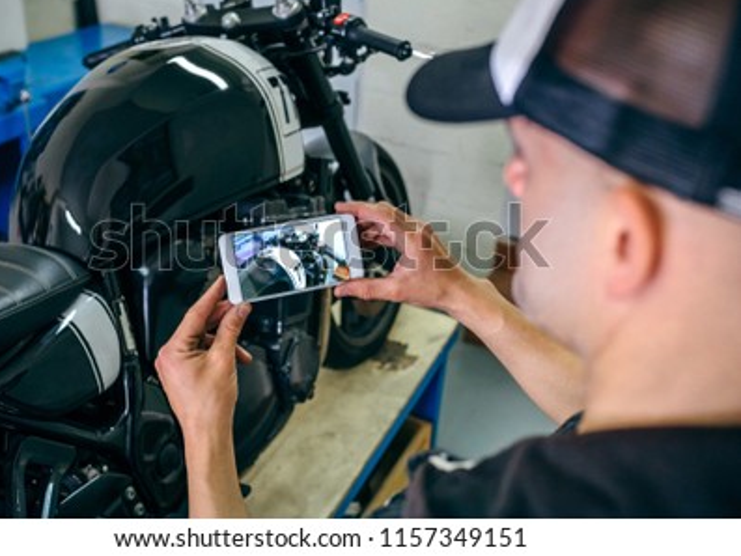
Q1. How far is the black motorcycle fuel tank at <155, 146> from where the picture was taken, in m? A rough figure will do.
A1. about 1.9 meters

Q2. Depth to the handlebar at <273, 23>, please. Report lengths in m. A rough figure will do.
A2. about 2.1 meters

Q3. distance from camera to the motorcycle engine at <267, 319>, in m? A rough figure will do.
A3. about 2.1 meters

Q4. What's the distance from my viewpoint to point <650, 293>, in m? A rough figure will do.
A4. about 1.2 meters

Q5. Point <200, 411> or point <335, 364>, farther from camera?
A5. point <335, 364>

